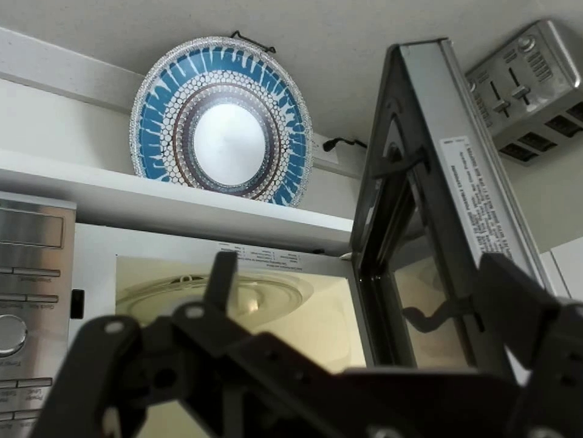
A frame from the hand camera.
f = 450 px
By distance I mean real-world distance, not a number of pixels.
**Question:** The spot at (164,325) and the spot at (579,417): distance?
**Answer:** 9.0 centimetres

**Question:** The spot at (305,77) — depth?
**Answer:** 104.2 centimetres

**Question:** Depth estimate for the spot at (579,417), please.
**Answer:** 7.6 centimetres

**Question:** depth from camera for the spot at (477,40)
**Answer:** 102.7 centimetres

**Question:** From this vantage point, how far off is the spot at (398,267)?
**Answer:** 56.0 centimetres

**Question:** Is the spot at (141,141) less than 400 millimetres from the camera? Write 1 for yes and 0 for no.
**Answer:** 0

